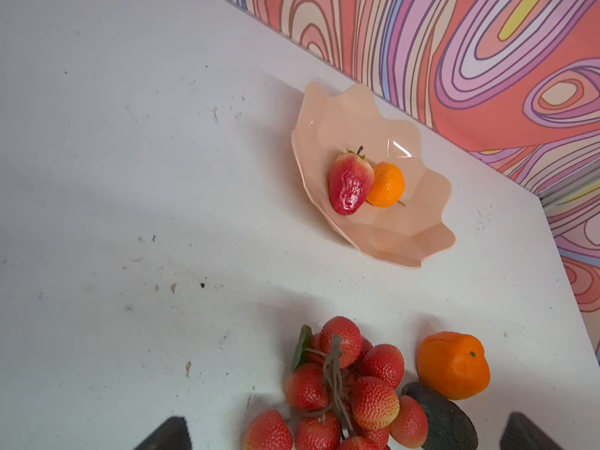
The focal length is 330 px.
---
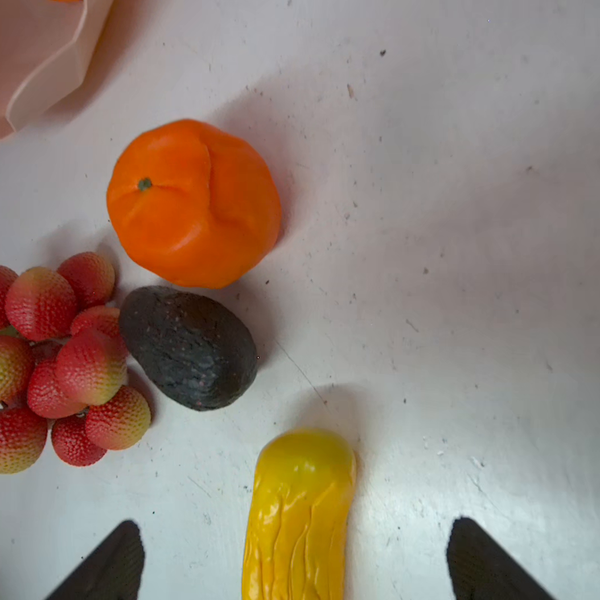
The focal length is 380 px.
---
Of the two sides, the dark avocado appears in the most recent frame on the left.
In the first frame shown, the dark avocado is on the right.
